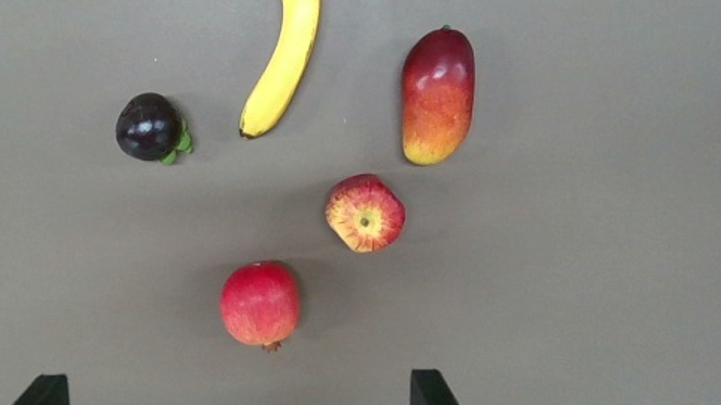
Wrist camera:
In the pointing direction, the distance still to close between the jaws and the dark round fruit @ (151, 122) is 35.6 centimetres.
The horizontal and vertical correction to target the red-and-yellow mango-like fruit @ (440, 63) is 14.4 centimetres to the right and 12.1 centimetres up.
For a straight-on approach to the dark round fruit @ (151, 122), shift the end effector 10.5 centimetres to the left and 7.1 centimetres up.
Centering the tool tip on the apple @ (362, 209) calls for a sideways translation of 8.2 centimetres to the right.
